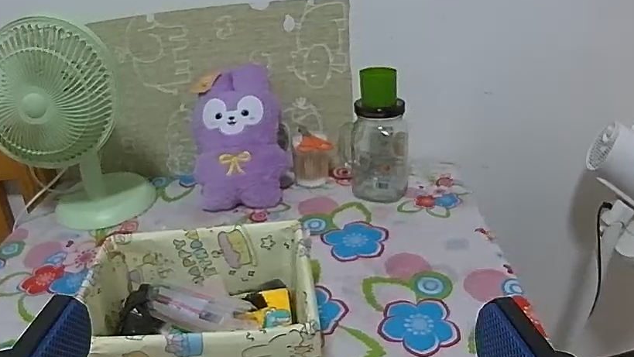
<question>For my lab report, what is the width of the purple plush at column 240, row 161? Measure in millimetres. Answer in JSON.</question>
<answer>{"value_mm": 124}</answer>
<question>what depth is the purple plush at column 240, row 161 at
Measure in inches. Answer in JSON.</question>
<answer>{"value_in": 26.8}</answer>
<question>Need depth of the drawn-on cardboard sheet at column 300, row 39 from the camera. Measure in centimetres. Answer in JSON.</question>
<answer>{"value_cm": 74.0}</answer>
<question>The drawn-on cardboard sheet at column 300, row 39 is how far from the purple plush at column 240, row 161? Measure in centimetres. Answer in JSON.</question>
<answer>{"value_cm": 22.3}</answer>
